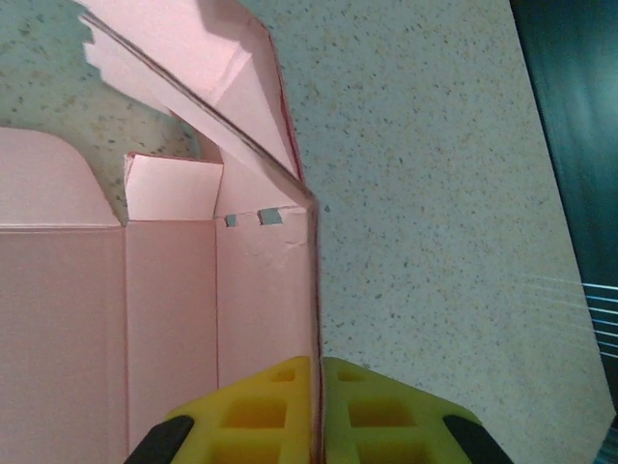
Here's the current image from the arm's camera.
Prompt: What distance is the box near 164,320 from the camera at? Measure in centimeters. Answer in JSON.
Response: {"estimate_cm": 17.3}

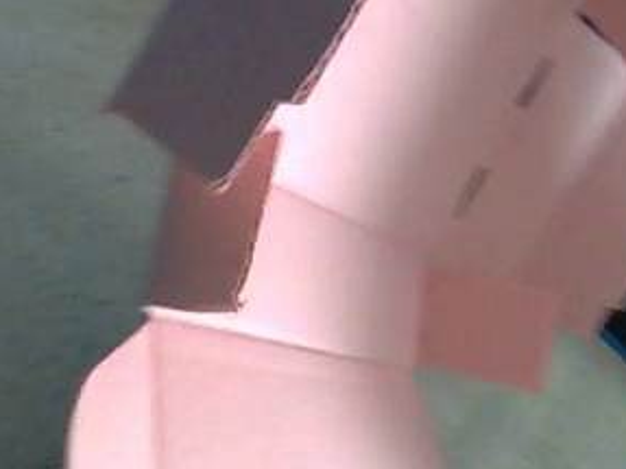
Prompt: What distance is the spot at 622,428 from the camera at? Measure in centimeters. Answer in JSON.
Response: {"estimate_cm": 59.8}

